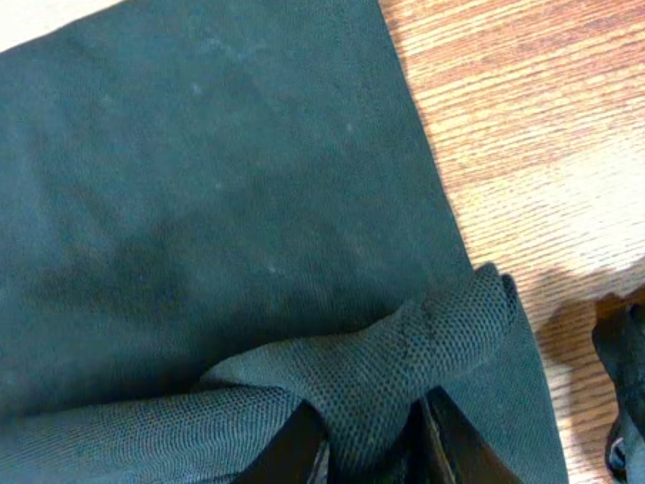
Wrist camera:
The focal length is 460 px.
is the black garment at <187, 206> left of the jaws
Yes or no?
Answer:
yes
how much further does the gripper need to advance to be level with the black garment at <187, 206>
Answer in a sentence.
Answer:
In the gripper's forward direction, the gap from the tips to the black garment at <187, 206> measures 97 mm.
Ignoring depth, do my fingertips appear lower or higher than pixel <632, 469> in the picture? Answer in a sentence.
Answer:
The fingertips are higher in the picture.
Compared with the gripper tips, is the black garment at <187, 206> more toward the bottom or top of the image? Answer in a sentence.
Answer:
The black garment at <187, 206> is closer to the top edge than the gripper tips.
